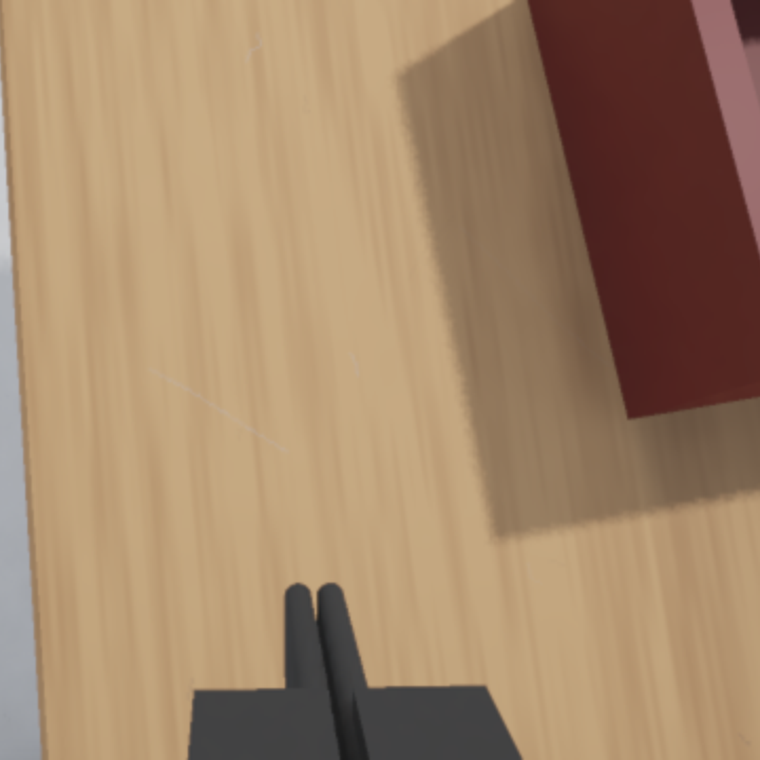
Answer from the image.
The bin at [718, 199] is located 0.118 m from the end effector's fingertips.
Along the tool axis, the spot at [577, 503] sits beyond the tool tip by 0.096 m.
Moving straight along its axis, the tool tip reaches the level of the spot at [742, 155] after 0.055 m.
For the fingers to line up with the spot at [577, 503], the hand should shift 0.073 m to the right.
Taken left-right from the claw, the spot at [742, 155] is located 0.083 m to the right.
